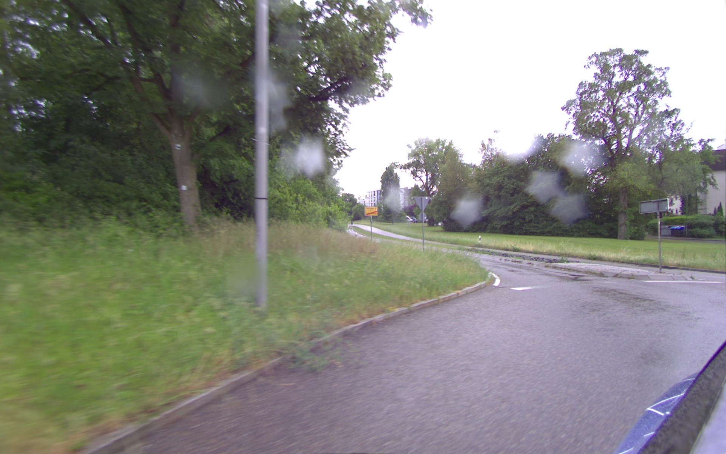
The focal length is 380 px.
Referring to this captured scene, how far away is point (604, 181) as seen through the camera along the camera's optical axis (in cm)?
4647

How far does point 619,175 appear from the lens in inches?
1690

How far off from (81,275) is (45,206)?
6.95 metres

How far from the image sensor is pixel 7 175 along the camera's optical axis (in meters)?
10.2

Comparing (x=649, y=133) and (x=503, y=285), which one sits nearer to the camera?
(x=503, y=285)

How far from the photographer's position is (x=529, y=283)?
1018 centimetres

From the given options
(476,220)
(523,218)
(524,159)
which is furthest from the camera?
(476,220)

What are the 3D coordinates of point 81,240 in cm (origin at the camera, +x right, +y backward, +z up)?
(-502, -681, -30)

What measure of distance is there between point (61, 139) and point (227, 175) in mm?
7031

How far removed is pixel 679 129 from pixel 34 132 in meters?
56.7

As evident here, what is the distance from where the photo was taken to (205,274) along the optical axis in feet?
18.0

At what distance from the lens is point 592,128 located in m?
43.8

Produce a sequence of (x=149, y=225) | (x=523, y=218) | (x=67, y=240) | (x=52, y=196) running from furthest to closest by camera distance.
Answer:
(x=523, y=218)
(x=52, y=196)
(x=149, y=225)
(x=67, y=240)

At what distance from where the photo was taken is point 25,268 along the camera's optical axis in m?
4.72

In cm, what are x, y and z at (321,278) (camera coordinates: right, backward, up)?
(-65, -660, -95)

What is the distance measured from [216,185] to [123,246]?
13813 mm

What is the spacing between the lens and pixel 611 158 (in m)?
47.2

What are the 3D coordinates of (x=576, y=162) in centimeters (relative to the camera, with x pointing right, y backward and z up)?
(2706, -4645, 719)

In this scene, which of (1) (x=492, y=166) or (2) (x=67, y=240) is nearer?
(2) (x=67, y=240)

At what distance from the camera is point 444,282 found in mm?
7837

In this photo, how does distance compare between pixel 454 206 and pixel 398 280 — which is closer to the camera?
pixel 398 280

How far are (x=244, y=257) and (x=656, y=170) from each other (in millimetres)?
55027

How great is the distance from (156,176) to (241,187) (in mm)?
6899
